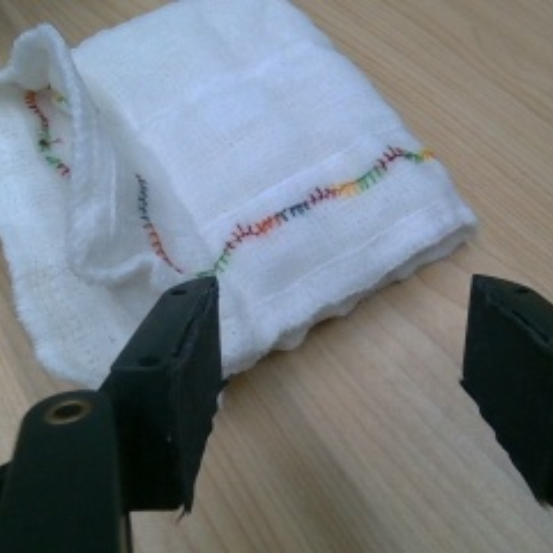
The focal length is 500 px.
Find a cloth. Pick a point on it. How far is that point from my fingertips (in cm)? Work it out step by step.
Where the fingertips would meet: at (340, 305), depth ≈ 11.2 cm
Cloth: at (192, 148), depth ≈ 16.9 cm
Ahead = object depth − fingertip depth = 16.9 − 11.2 = 5.7 cm
Right of the fingertips ≈ -4.5 cm
Down from the fingertips ≈ -5.0 cm
Total distance = √(ahead² + right² + down²) = √(5.7² + (-4.5)² + (-5.0)²) = 8.8 cm
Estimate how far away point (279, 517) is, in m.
0.136
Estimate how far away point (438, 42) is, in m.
0.247
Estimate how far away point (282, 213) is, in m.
0.161
